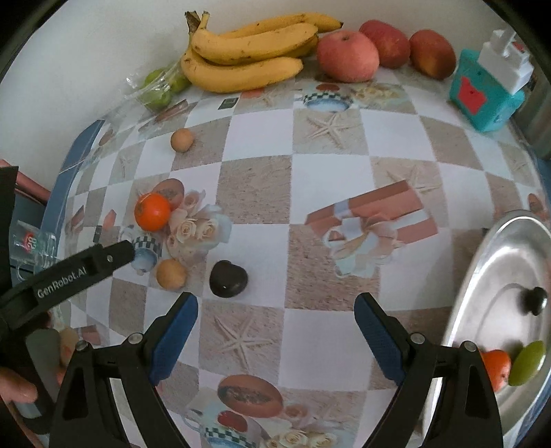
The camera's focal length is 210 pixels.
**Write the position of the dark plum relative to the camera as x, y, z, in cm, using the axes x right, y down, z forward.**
(-3.1, 2.8, 13.9)

